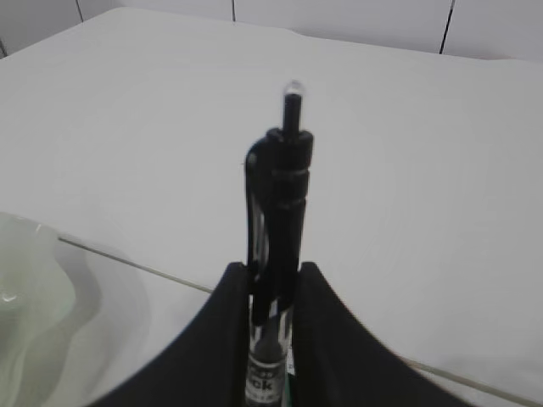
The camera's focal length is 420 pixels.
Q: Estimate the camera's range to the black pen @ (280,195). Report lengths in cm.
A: Approx. 9.6 centimeters.
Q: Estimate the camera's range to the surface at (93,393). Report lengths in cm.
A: Approx. 28.0 centimeters.
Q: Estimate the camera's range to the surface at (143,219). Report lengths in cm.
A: Approx. 41.0 centimeters.
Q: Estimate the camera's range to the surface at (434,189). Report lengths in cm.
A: Approx. 43.5 centimeters.
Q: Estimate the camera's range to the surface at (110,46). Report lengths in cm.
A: Approx. 76.8 centimeters.
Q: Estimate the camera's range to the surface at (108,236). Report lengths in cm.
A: Approx. 39.1 centimeters.
